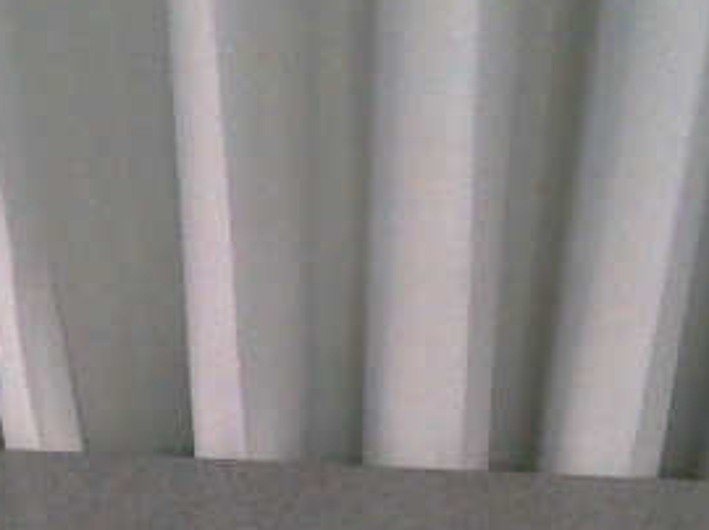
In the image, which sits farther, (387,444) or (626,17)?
(387,444)

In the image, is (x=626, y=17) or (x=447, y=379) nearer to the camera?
(x=626, y=17)

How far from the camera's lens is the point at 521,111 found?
23.07 inches

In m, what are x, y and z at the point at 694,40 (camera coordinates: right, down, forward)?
(0.167, -0.109, 0.546)

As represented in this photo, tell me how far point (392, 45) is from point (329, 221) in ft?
0.368

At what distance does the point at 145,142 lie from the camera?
1.993 feet

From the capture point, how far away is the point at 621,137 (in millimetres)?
575

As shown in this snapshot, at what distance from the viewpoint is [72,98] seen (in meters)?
0.593

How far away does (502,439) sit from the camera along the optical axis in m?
0.668

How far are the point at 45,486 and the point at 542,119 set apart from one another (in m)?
0.358

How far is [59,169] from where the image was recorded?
599 mm

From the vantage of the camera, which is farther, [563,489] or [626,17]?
[563,489]

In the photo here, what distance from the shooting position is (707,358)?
0.652 metres

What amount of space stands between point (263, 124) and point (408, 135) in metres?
0.078

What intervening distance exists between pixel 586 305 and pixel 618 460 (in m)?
0.105

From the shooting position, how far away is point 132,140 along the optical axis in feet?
1.999

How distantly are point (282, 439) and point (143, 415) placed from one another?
0.096 metres

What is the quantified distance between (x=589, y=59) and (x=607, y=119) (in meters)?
0.033

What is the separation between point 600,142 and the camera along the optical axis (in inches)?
22.95

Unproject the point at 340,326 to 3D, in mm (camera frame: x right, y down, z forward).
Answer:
(-9, 39, 655)

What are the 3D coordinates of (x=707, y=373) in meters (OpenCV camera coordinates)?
(0.218, 0.068, 0.655)
